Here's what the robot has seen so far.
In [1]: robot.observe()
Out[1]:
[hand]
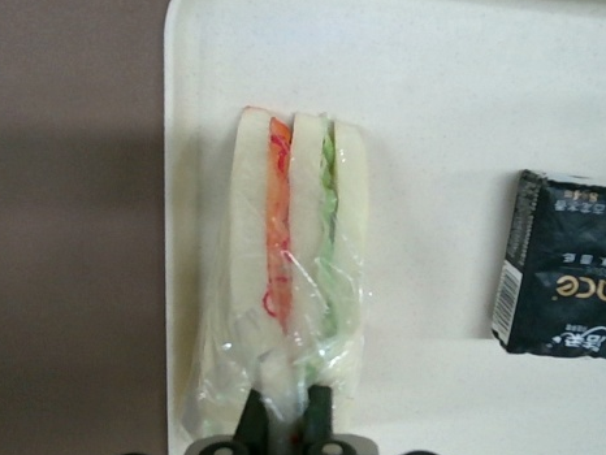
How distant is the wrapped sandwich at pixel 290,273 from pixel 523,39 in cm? About 13.8 centimeters apart.
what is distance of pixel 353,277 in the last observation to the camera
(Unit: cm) Roughly 16.7 centimeters.
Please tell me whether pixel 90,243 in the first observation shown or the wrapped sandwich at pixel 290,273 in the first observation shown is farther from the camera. Pixel 90,243 in the first observation shown sits farther back.
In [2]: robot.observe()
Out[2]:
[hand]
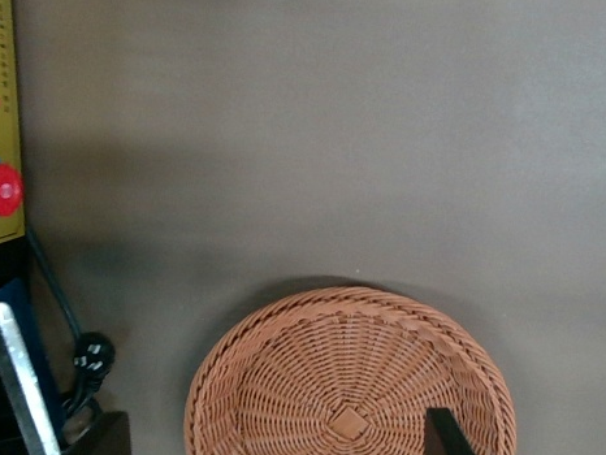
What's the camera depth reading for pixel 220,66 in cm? About 44.1 centimeters.
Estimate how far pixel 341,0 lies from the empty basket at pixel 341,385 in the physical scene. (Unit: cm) My estimate is 34.0 centimeters.
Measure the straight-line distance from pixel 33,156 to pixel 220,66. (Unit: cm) 18.9 centimeters or so.
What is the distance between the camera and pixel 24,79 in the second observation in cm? Maybe 46.2 centimeters.
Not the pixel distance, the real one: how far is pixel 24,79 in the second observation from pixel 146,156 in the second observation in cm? Close to 12.1 centimeters.
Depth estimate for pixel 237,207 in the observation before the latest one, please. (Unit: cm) The camera is 17.4 centimeters from pixel 237,207 in the observation before the latest one.
